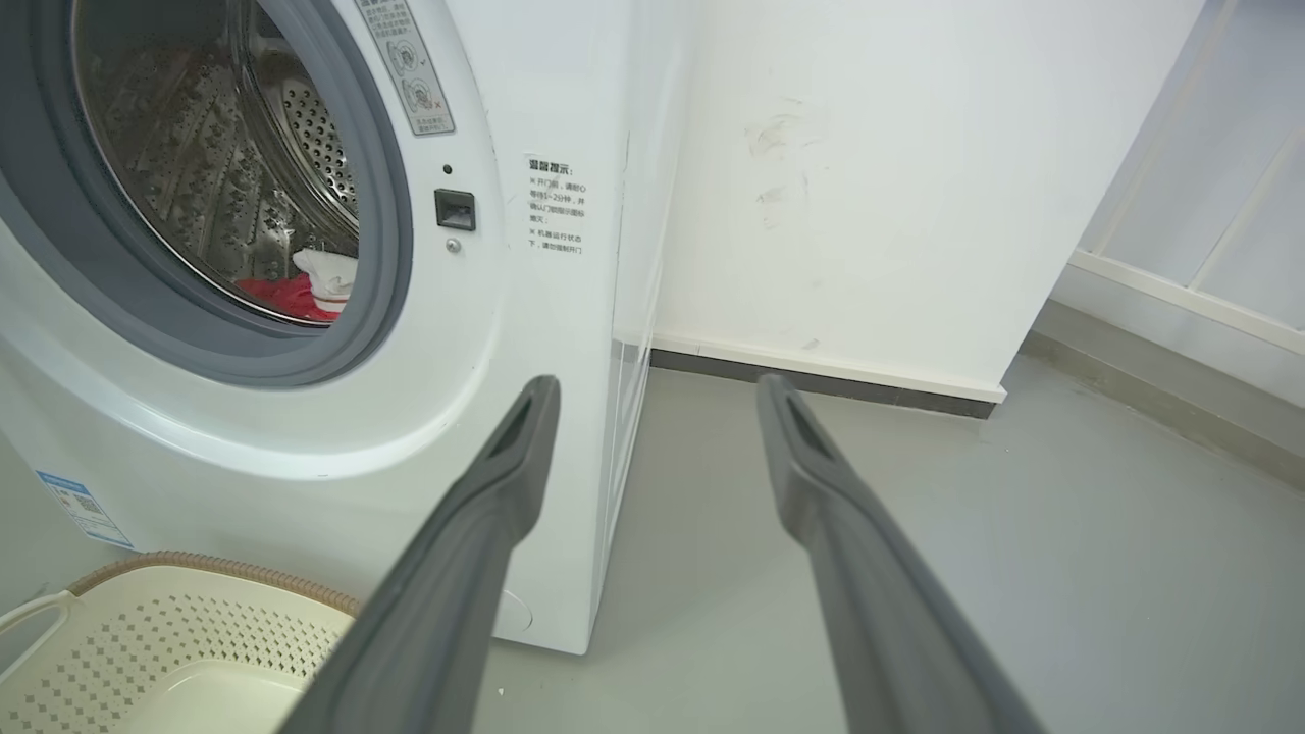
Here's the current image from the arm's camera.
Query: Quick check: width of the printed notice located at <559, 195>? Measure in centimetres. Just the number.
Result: 3.1
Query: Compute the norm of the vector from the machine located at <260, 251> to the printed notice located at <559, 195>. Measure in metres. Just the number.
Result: 0.578
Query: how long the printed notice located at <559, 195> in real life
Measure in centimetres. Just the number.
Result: 4.7
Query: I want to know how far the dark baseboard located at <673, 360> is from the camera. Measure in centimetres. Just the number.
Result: 102.7
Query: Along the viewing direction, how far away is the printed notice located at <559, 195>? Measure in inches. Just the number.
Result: 10.3
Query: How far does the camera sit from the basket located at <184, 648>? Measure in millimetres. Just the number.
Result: 474
